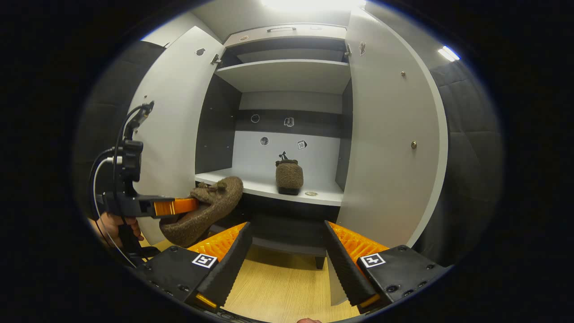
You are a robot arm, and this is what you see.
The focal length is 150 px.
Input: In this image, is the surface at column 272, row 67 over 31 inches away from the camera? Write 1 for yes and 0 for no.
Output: 0
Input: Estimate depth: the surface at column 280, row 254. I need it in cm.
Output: Roughly 45.6 centimetres.
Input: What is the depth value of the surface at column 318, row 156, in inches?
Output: Roughly 24.5 inches.
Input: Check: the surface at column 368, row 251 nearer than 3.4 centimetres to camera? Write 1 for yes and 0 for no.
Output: 0
